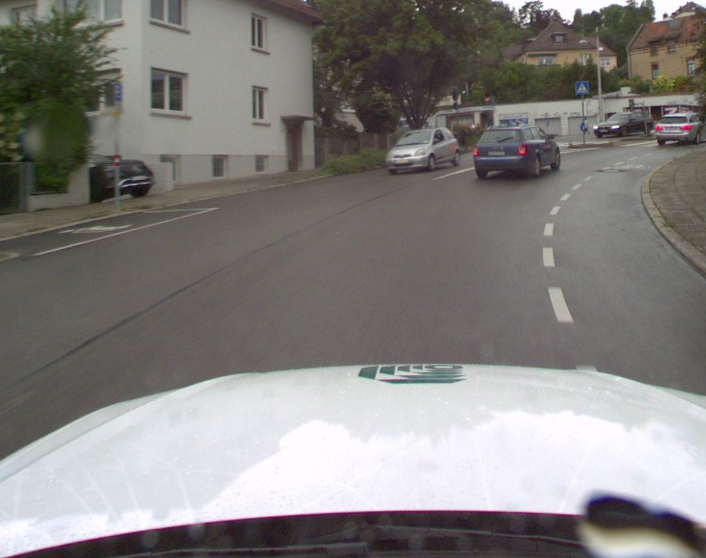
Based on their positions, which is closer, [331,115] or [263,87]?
[263,87]

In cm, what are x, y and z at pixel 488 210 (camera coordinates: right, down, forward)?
(243, -120, 1123)

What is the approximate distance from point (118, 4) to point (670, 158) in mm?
18991

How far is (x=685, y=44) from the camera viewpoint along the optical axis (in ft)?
29.9

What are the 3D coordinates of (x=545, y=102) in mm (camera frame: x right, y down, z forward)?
(17866, -15851, 55807)

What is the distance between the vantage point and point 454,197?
524 inches

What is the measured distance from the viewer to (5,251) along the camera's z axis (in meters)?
10.2

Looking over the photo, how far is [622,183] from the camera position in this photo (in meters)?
14.8

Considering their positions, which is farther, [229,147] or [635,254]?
[229,147]

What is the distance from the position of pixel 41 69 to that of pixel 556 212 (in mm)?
13424

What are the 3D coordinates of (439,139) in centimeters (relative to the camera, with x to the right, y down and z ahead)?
(310, -483, 2206)

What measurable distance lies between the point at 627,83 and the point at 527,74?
44.2ft

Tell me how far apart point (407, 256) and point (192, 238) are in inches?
152

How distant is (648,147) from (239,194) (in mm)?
18318

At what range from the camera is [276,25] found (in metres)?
26.5

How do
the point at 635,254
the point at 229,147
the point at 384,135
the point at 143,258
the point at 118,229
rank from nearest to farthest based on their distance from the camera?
the point at 635,254 < the point at 143,258 < the point at 118,229 < the point at 229,147 < the point at 384,135

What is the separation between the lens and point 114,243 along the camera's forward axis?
33.6 feet

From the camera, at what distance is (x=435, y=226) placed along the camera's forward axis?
9.60 m

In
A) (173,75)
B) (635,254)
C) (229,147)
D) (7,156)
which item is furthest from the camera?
(229,147)

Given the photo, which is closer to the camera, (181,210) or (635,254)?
(635,254)

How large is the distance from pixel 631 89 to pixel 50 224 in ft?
190

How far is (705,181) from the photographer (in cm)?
1266

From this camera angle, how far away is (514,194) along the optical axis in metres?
13.2
